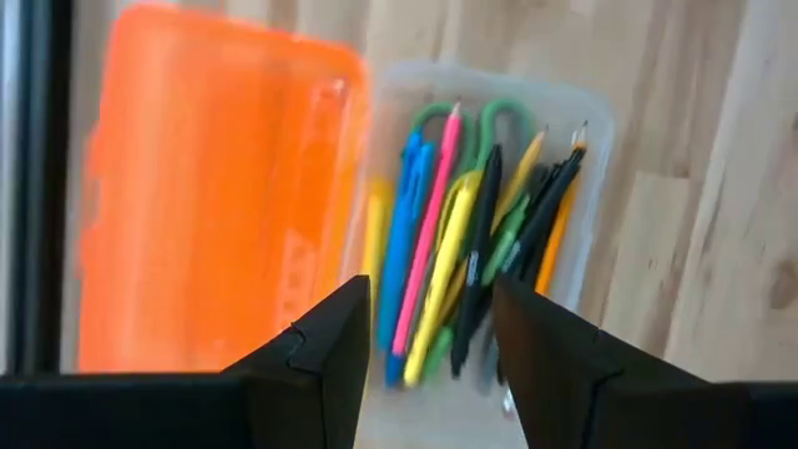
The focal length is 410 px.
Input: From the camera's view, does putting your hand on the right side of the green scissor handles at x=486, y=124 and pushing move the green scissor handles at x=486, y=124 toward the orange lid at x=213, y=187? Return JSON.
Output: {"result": "yes"}
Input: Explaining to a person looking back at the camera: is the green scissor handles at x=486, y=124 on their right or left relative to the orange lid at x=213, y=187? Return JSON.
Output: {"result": "left"}
